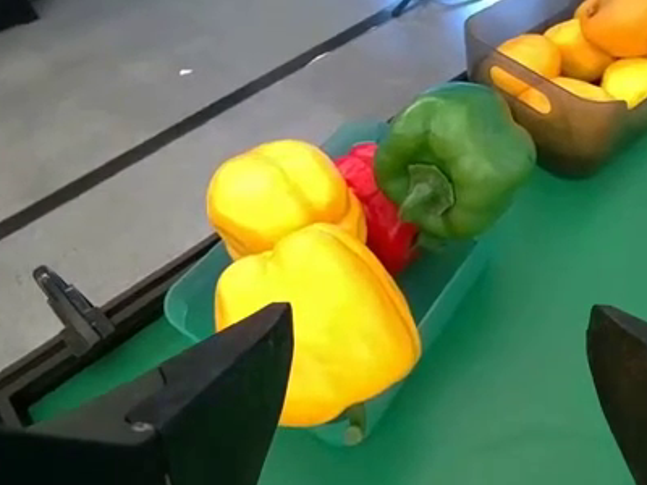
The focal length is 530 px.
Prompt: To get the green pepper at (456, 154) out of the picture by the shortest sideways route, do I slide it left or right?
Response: right

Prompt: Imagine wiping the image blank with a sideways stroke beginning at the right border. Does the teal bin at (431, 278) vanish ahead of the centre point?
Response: yes

